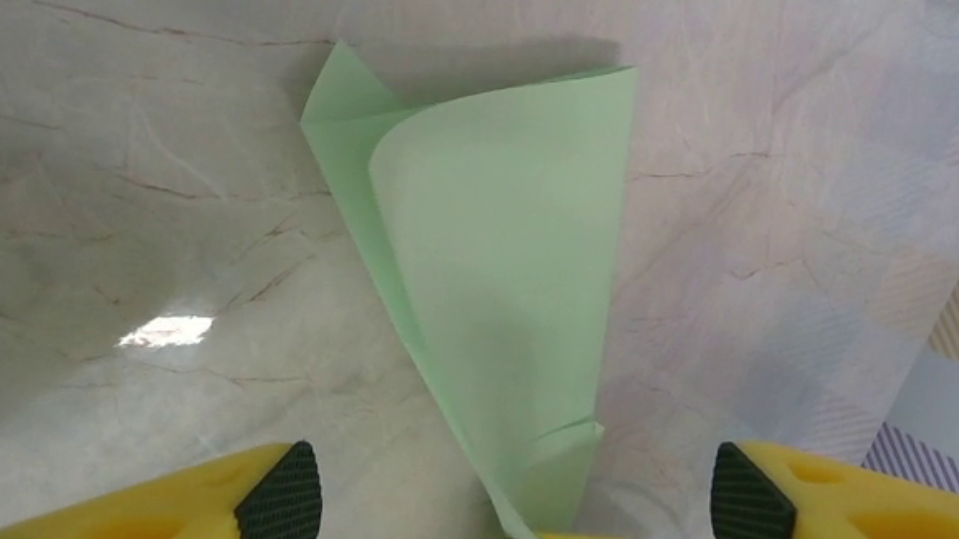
1. Report the horizontal and vertical correction that brings the gripper in line with the paper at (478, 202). A rough figure will do.
left by 1 cm; up by 2 cm
2. Forward gap along the gripper's pointing direction between gripper tips and the paper? A rough figure will do.
6 cm
